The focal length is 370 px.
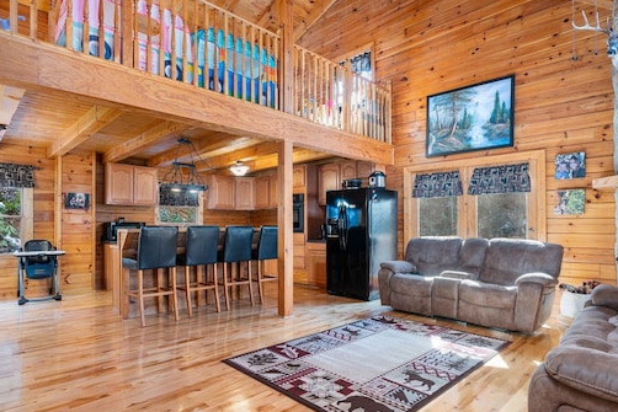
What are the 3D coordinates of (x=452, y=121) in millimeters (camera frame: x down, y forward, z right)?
(-1223, 5329, 2091)

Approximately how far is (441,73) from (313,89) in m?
2.05

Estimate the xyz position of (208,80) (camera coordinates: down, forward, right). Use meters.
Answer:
(-1.22, 3.72, -0.98)

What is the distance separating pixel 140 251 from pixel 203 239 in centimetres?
71

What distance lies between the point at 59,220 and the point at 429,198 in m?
6.13

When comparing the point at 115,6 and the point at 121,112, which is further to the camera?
the point at 121,112

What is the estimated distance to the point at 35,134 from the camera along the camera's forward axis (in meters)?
5.67

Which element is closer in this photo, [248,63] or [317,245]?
[248,63]

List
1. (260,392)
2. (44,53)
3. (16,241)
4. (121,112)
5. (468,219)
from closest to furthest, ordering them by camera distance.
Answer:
(260,392), (44,53), (121,112), (468,219), (16,241)

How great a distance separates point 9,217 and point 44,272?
139cm

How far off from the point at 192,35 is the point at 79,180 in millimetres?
4311

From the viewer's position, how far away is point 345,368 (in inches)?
106

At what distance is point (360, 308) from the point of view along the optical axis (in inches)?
188

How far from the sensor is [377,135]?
5.81m

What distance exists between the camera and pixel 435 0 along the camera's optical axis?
5644 millimetres

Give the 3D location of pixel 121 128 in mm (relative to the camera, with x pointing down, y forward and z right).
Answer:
(-1003, 4962, -2454)

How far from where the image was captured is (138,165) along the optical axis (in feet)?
24.1

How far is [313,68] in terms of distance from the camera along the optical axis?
5112mm

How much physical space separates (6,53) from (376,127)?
14.6ft

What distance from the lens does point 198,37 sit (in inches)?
148

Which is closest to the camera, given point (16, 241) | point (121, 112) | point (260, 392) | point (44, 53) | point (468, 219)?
point (260, 392)

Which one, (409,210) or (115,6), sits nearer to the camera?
(115,6)

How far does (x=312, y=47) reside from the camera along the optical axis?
25.1ft
